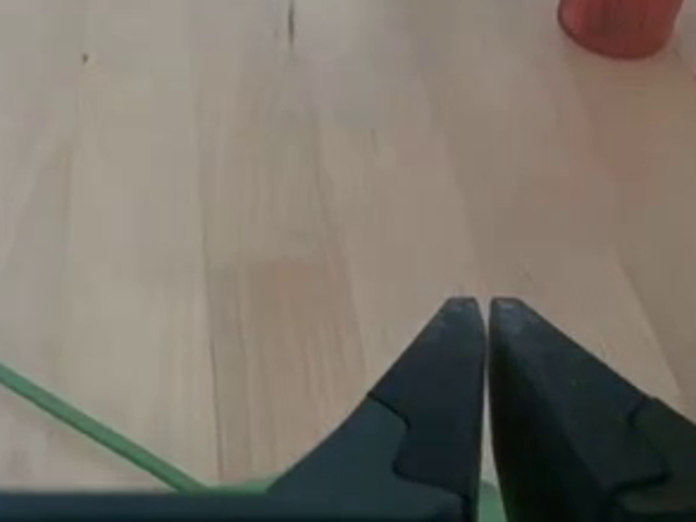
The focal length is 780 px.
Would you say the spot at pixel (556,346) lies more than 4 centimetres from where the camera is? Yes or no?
yes

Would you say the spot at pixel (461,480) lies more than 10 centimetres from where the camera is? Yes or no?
no

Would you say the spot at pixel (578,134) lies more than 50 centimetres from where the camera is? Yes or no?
no

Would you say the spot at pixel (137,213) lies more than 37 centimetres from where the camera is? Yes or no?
no

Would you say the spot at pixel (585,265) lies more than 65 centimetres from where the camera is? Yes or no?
no

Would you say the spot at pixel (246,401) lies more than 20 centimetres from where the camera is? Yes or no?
yes

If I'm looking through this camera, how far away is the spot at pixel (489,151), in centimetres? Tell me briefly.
Estimated at 29.4 centimetres.

